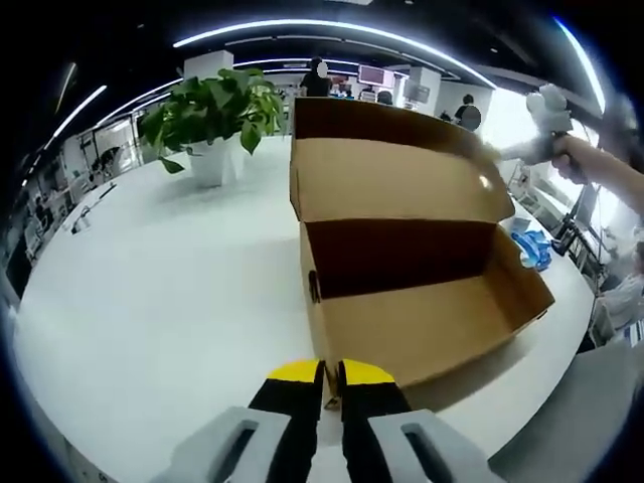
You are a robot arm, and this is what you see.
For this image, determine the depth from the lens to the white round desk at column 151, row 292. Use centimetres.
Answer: 21.9 cm
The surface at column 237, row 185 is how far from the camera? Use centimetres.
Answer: 45.0 cm
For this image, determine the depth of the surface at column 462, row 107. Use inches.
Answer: 81.8 in
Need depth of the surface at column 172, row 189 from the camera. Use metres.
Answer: 0.444 m
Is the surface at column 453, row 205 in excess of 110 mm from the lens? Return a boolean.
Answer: true
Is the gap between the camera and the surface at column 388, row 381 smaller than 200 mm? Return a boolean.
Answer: true
